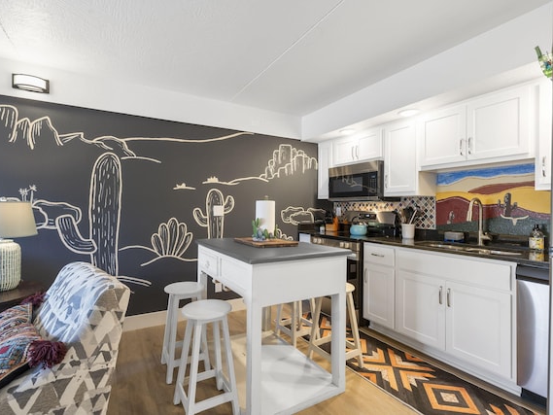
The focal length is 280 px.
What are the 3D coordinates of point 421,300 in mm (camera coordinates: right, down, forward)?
(1209, 781, 2427)

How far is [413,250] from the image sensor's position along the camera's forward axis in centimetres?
249

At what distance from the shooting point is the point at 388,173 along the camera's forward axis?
3106mm

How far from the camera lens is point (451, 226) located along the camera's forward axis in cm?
285

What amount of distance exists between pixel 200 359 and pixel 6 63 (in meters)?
3.02

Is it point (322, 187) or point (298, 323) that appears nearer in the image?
point (298, 323)

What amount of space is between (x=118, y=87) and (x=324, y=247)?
8.56 feet

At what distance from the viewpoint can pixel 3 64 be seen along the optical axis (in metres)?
2.41

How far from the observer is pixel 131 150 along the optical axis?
294 cm

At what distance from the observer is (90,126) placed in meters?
2.77

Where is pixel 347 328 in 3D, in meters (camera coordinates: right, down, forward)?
(0.73, 1.25, 2.96)

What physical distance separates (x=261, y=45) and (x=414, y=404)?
276cm

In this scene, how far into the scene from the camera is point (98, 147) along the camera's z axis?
2.80 meters

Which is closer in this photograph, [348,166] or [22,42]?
[22,42]

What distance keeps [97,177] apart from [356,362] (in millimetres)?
2935

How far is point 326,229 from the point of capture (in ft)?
13.2

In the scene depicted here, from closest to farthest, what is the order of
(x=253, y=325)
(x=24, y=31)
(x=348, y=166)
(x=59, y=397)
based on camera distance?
1. (x=59, y=397)
2. (x=253, y=325)
3. (x=24, y=31)
4. (x=348, y=166)

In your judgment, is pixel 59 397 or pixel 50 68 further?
pixel 50 68

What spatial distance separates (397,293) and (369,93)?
2.02 meters

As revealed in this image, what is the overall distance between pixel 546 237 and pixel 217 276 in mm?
2482

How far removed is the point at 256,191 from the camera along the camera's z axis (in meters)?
3.69

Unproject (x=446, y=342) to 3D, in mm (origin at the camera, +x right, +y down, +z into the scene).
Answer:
(1314, 1046, 2252)

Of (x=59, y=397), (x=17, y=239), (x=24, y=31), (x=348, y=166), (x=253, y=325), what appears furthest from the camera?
(x=348, y=166)
